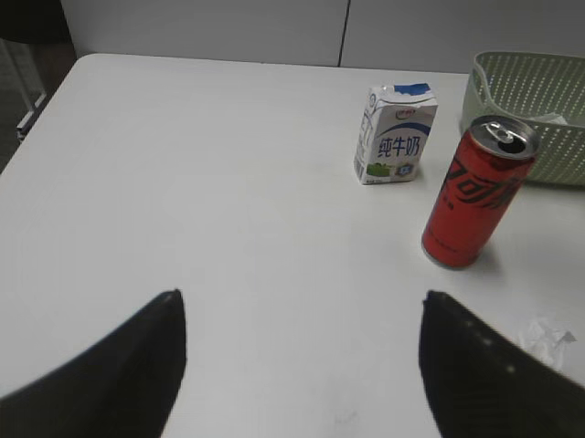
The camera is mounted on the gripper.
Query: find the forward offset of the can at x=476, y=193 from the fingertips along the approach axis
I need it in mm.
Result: Something like 239 millimeters.
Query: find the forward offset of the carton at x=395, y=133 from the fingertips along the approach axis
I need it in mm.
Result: Something like 349 millimeters.
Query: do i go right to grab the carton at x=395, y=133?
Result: Yes.
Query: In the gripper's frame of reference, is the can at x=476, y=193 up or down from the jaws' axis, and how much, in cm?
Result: You'd move 4.9 centimeters down.
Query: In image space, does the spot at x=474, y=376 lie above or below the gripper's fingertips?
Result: In the photo, the spot at x=474, y=376 is below the gripper's fingertips.
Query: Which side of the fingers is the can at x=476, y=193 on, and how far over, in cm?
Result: 14.3 centimeters right or so.
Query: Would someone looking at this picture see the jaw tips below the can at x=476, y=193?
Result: Yes.
